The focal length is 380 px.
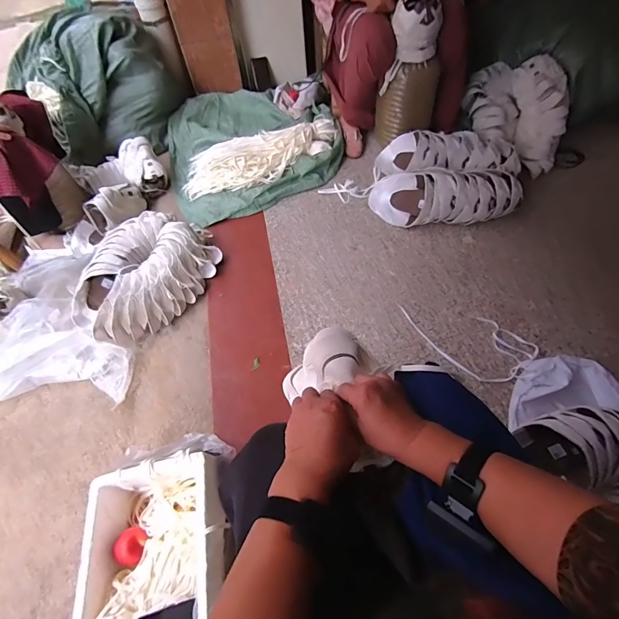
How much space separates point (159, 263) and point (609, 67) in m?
1.66

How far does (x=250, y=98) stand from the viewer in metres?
1.65

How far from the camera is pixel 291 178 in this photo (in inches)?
54.24

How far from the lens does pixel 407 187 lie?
1.21 meters

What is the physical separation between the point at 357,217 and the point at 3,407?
3.973ft

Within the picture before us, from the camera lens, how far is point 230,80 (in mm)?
1681

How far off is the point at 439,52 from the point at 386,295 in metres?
0.83

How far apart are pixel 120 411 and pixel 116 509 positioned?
30.6 centimetres

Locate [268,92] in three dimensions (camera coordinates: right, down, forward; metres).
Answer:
(-0.178, -0.940, 1.638)

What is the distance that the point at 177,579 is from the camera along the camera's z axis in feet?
2.24

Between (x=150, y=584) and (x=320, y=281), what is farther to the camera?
(x=320, y=281)

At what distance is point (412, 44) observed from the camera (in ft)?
3.80

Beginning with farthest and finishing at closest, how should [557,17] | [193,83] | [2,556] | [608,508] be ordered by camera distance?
[193,83]
[557,17]
[2,556]
[608,508]

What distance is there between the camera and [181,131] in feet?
5.22

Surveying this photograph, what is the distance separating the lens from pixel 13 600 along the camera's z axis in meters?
0.83

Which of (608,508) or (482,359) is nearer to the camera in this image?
(608,508)

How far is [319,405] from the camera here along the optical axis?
43.1cm

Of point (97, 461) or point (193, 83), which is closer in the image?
point (97, 461)

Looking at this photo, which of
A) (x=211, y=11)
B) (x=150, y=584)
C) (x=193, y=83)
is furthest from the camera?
(x=193, y=83)

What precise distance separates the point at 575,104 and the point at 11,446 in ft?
6.75

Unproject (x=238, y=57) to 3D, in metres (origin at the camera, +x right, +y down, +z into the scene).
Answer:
(-0.304, -1.083, 1.626)

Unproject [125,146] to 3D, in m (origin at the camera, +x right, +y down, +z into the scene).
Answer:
(-0.688, -0.611, 1.414)

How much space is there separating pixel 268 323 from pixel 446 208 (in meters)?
0.64
